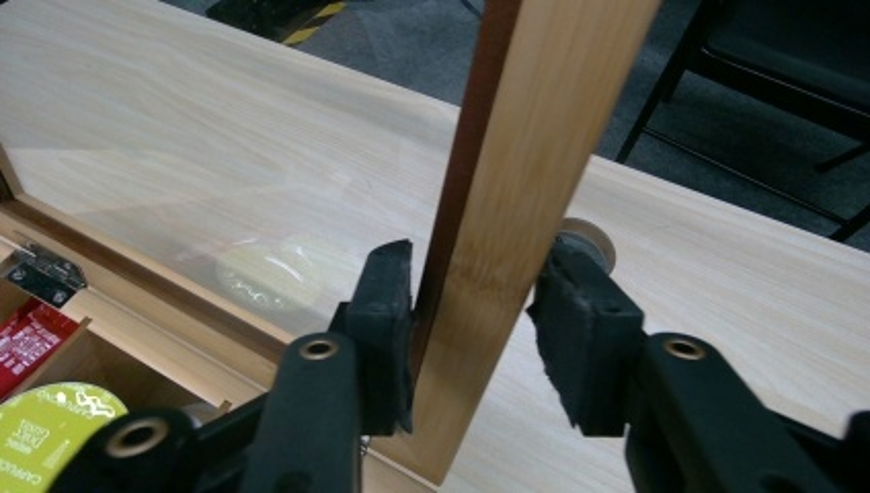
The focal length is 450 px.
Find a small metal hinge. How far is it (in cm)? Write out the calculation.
Position in the image: (40, 272)
Edge pixels: (35, 294), (57, 254)
Size in the image = √((57 - 35)² + (294 - 254)²) = 46 px
Real size ≈ 1.9 cm
Distance from the camera = focal length · real size / size in the image = 450 · 1.9 / 46 = 18.6 cm
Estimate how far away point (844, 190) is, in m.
1.13
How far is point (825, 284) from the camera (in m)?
0.27
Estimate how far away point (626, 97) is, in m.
1.29
